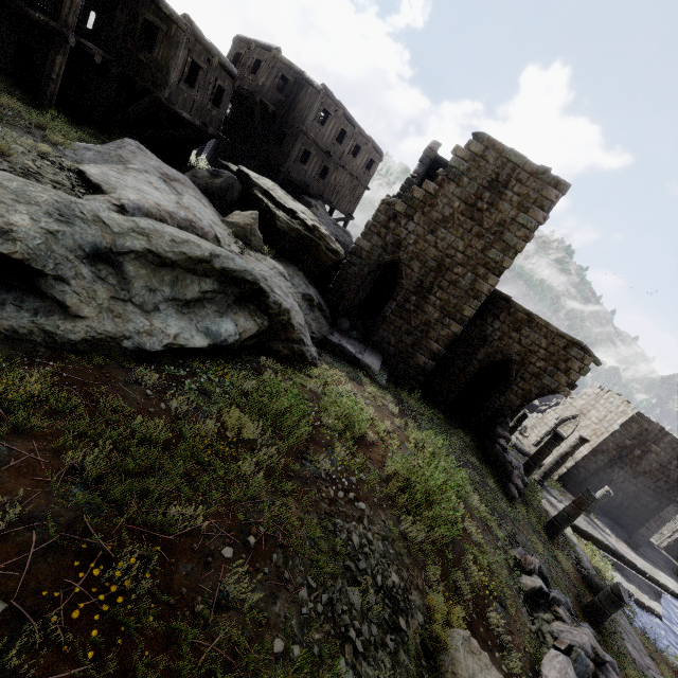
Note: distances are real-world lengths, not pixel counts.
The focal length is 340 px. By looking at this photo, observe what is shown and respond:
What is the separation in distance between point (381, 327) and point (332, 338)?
9.36 feet

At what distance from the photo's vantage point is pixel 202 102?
1606cm

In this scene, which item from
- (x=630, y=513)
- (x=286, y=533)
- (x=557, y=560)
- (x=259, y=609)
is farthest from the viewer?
(x=630, y=513)

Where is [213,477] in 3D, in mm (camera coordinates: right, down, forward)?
(-1653, 1821, 4465)

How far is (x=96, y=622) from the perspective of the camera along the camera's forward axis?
2.62 m

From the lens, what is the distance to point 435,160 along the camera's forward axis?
1869cm

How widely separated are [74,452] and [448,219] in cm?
1425

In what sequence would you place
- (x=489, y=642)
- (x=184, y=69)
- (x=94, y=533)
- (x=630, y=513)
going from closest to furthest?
1. (x=94, y=533)
2. (x=489, y=642)
3. (x=184, y=69)
4. (x=630, y=513)

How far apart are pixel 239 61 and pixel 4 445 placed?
89.3 ft

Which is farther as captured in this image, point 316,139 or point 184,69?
point 316,139

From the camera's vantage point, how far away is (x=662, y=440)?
2183 centimetres

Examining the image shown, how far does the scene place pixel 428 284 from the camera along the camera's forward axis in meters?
14.8

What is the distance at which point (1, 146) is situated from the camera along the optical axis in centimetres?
664

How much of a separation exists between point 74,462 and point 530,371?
16.9 m

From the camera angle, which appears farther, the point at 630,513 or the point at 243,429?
the point at 630,513

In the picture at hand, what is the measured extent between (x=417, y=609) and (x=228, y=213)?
578 inches

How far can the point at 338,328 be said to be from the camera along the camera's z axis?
15633mm

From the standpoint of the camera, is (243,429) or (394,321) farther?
(394,321)

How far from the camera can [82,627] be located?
2.54 m

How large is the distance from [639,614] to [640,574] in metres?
4.35

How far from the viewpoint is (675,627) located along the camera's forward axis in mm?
15578

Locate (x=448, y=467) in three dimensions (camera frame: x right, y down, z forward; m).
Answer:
(3.24, 3.81, 10.03)

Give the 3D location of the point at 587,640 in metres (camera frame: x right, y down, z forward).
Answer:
(5.61, 6.81, 7.66)
